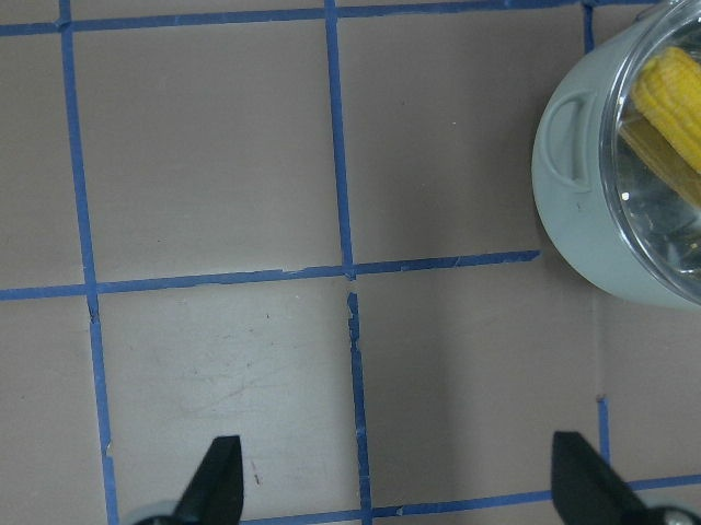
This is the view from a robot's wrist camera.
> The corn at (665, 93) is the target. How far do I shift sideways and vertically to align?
9.0 inches to the right and 6.4 inches up
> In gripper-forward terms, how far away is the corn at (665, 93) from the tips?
10.0 inches
